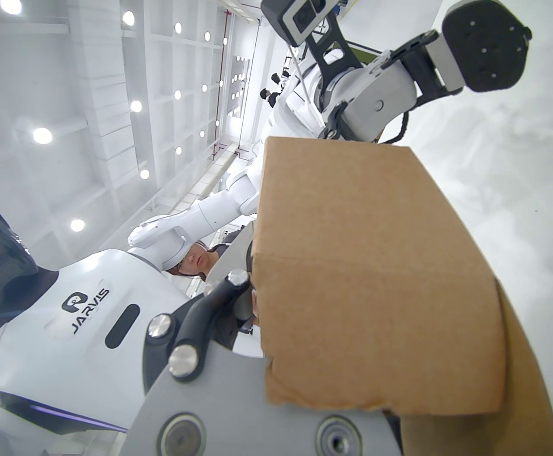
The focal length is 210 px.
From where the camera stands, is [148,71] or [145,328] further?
[148,71]

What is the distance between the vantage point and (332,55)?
0.693 feet

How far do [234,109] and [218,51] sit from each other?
1.706 meters

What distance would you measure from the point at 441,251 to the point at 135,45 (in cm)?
576.4

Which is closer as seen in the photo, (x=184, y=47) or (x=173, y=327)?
(x=173, y=327)

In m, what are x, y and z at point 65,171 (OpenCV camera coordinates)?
(-3.768, -0.835, 3.539)

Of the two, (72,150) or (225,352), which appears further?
(72,150)

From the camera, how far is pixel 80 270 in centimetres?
34.9

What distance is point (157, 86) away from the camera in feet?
15.052

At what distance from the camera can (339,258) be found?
0.063 meters

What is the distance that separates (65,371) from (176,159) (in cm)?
653.2

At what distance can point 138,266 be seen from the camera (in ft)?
1.291

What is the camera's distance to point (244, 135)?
7.067 meters

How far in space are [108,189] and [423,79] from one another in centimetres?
541.8

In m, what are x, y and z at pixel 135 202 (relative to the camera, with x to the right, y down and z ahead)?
(-3.346, -0.370, 4.962)

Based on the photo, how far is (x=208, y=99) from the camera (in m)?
6.353

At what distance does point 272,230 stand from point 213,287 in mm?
38

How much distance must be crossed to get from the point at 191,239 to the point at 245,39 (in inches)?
305.44

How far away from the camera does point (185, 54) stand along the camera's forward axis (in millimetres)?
4987

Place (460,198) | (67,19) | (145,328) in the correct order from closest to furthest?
(460,198) < (145,328) < (67,19)

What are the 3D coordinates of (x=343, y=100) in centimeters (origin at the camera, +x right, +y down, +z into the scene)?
(6.4, -10.4, 17.8)

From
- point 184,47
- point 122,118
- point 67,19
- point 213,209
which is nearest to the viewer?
point 213,209

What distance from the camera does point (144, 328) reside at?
0.326m
